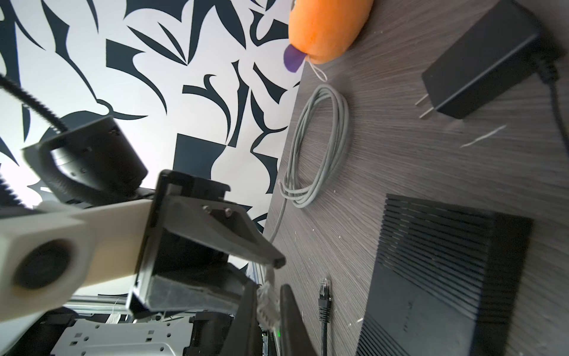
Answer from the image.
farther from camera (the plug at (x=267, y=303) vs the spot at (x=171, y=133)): spot at (x=171, y=133)
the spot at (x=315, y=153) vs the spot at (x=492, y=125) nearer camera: spot at (x=492, y=125)
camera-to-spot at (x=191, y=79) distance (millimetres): 524
